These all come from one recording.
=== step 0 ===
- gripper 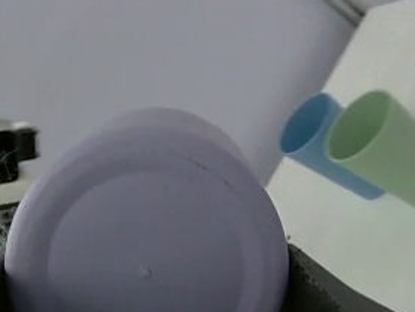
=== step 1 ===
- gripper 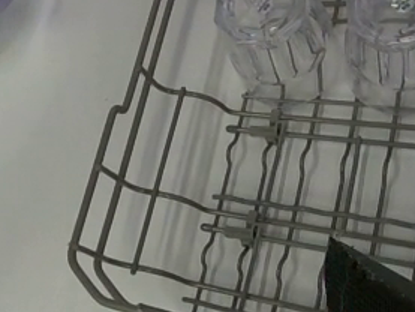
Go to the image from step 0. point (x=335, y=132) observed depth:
64.2 cm
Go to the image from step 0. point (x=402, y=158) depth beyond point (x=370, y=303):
47.9 cm
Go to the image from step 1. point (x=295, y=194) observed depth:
44.2 cm
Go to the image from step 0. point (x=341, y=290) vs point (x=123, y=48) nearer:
point (x=341, y=290)
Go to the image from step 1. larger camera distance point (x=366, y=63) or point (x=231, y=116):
point (x=231, y=116)
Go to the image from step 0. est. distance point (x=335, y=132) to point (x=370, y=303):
55.1 cm
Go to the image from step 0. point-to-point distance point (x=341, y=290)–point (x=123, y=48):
84.6 cm
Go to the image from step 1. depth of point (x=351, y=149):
44.1 cm
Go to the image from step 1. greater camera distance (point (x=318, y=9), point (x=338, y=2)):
point (x=338, y=2)
